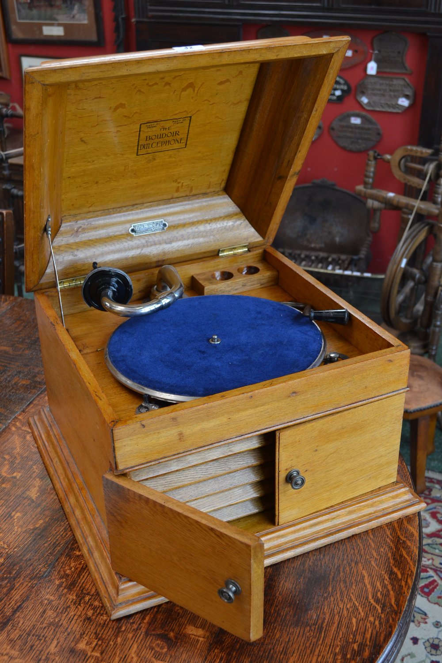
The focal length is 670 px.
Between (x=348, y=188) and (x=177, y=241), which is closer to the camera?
(x=177, y=241)

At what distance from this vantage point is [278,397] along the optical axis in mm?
1145

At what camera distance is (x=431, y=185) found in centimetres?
398

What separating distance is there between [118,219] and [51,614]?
2.93 feet

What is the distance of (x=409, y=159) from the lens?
3.92 meters

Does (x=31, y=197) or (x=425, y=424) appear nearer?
(x=31, y=197)

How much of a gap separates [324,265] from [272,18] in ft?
4.90

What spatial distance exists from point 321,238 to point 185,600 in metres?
3.46

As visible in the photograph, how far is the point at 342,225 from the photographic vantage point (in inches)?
168

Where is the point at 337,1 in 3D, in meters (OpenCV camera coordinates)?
(0.66, -1.88, 3.82)

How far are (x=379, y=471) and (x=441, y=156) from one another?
1.87m

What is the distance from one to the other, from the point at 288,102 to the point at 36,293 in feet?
2.38

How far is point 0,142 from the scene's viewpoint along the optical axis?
3.85 m

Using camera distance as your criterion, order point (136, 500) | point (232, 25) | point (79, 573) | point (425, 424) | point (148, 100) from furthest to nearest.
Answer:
1. point (232, 25)
2. point (425, 424)
3. point (148, 100)
4. point (79, 573)
5. point (136, 500)

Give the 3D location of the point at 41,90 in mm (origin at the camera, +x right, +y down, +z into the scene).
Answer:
(-304, -409, 1141)

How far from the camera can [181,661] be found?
1059 mm

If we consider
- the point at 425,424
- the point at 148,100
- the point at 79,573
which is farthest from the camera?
the point at 425,424

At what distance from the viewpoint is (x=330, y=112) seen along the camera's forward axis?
4.18 meters

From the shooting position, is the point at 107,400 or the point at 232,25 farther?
the point at 232,25

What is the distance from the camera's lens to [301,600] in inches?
46.0

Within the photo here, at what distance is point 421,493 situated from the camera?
2725 millimetres

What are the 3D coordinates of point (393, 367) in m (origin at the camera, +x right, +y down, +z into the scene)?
(0.32, 0.07, 1.24)

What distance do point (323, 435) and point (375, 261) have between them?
3.42 m
